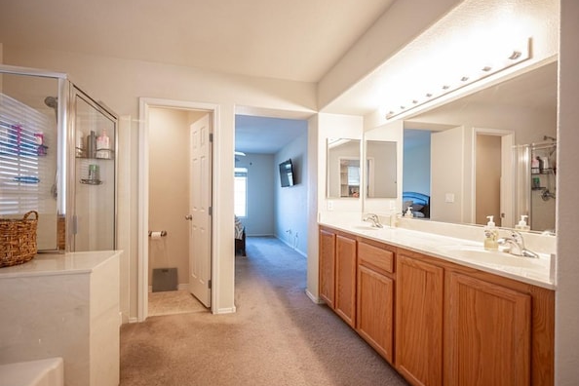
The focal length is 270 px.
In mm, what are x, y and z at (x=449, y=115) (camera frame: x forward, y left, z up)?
(2125, -1243, 601)

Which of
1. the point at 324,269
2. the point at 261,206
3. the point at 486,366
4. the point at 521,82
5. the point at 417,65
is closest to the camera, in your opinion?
the point at 486,366

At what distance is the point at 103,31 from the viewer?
210 centimetres

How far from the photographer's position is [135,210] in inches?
99.6

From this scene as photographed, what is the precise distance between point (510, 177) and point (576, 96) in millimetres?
926

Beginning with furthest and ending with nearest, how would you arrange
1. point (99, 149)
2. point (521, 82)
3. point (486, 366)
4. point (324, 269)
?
point (324, 269) → point (99, 149) → point (521, 82) → point (486, 366)

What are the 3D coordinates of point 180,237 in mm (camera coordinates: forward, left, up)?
(3471, 1441, -589)

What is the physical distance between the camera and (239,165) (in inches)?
311

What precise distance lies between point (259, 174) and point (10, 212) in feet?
21.2

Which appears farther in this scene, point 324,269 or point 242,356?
point 324,269

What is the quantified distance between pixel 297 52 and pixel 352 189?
1.56 metres

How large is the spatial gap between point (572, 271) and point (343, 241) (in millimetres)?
1644

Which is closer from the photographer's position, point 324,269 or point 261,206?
point 324,269

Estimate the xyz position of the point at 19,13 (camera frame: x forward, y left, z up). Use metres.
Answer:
(1.85, 1.93, 1.28)

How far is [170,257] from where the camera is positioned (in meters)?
3.42

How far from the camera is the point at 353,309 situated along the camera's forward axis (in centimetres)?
230

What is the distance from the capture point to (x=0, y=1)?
1.73 meters

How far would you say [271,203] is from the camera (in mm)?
8154

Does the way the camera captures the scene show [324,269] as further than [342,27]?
Yes

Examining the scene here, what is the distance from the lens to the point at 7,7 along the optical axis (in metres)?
1.79

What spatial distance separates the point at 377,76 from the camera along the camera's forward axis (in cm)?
217

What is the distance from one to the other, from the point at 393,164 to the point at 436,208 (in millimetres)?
713

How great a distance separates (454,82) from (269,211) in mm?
6545
